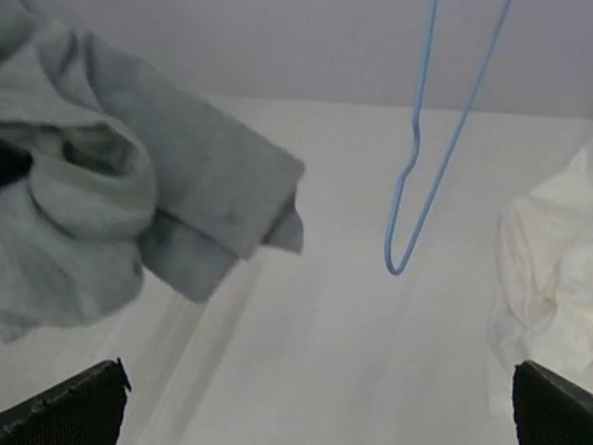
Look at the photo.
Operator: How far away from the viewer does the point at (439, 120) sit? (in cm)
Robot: The point at (439, 120) sits about 88.2 centimeters away.
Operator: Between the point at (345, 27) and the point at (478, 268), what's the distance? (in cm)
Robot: Estimated: 36.9 centimeters.
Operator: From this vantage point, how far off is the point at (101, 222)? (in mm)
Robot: Roughly 352 millimeters.
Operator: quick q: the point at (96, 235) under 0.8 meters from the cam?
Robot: yes
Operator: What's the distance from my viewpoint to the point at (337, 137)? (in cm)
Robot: 91.2 centimeters.
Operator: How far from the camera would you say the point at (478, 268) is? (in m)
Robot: Roughly 0.700 meters.
